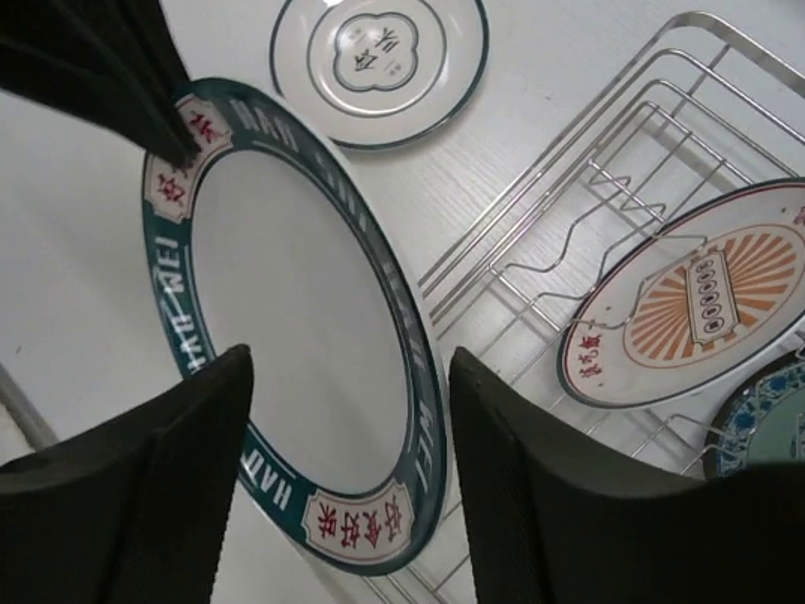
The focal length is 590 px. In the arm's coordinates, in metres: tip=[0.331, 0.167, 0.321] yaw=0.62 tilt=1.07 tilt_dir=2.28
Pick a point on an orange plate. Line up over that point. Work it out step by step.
Orange plate: at (705, 293)
Spot straight below the gripper: (380, 368)
Gap right in the image ≈ 0.167 m
Gap up in the image ≈ 0.049 m
Image right, in the arm's axes = (cos(yaw), sin(yaw)) = (cos(0.62), sin(0.62)) = (0.814, 0.581)
Image up, in the arm's axes = (-sin(yaw), cos(yaw)) = (-0.581, 0.814)
Move = gap right · image right + gap up · image up = 0.167 · (0.814, 0.581) + 0.049 · (-0.581, 0.814) = (0.107, 0.137) m
Goal = tip + move = (0.331, 0.167) + (0.107, 0.137) = (0.438, 0.304) m
Distance to move = √(0.107² + 0.137²) = 0.174 m
Lined up before the move (within 0.02 m)? 0.174 ≥ 0.02, so no
